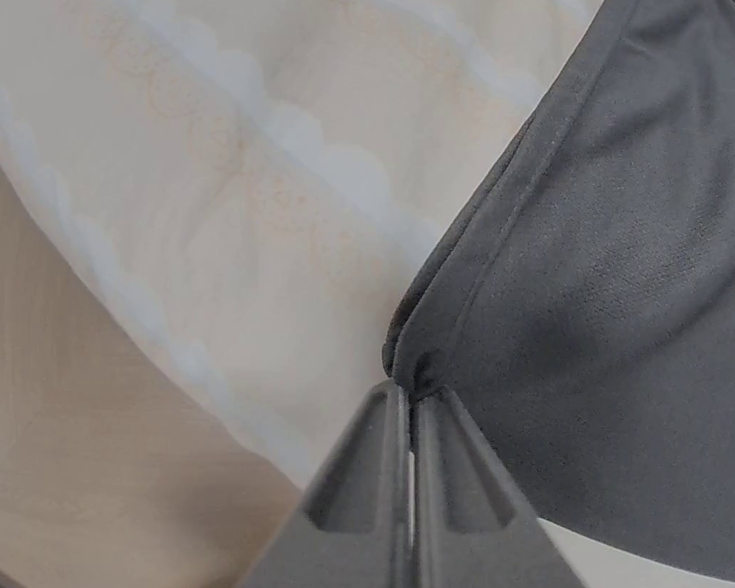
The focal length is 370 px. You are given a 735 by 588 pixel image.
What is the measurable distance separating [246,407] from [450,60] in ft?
0.453

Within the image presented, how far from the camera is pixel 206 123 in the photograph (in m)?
0.109

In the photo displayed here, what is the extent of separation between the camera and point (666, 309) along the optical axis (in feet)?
0.363

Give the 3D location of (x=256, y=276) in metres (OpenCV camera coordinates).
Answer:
(-0.033, -0.004, 0.109)

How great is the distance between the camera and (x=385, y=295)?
0.110m

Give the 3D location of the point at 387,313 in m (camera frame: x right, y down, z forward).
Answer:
(0.006, 0.006, 0.110)

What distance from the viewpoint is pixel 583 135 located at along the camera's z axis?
0.113 m

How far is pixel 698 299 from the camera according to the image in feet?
0.369

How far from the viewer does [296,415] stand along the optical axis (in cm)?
10.9

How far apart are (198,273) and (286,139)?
0.050 m

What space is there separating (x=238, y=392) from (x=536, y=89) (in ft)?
0.492

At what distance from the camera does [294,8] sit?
0.378 feet

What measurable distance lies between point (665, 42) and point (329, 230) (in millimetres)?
193

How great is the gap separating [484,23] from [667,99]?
92mm

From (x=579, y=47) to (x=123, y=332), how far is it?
0.701ft

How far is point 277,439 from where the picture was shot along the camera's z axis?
0.359ft

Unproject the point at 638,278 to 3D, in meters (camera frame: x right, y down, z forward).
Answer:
(0.093, -0.001, 0.110)

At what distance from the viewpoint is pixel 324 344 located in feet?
0.357
